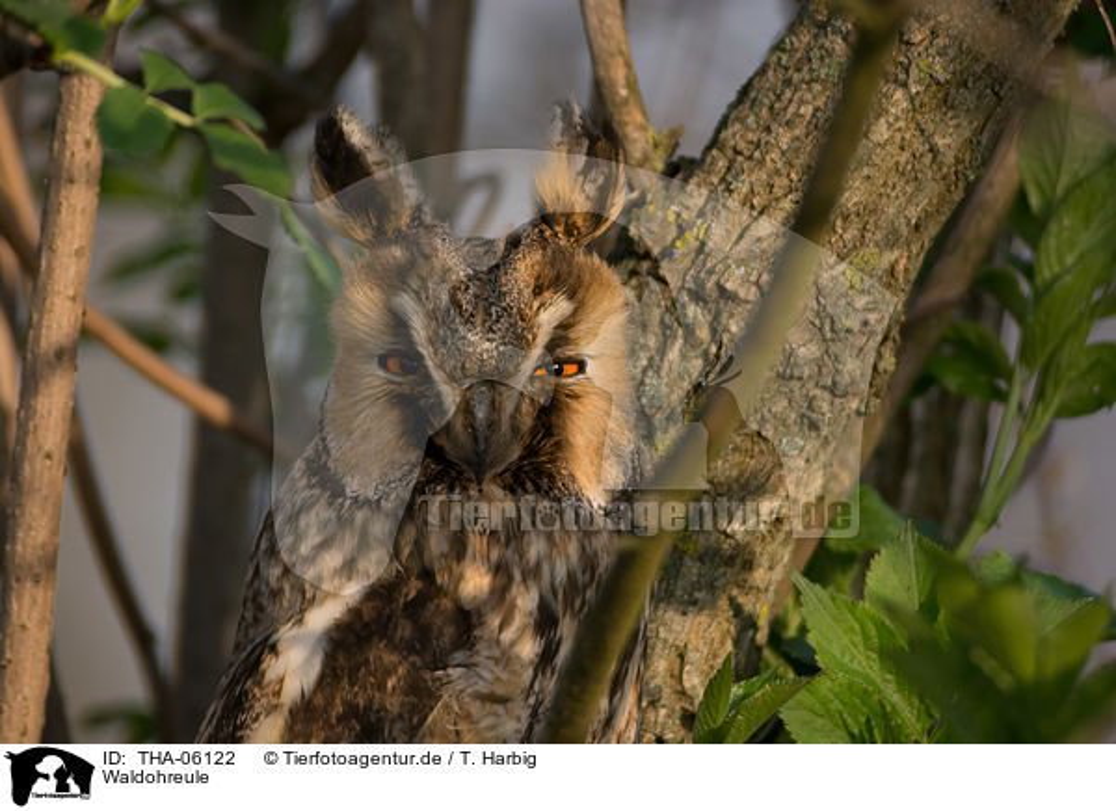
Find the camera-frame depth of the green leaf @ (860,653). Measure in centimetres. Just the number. 40.5
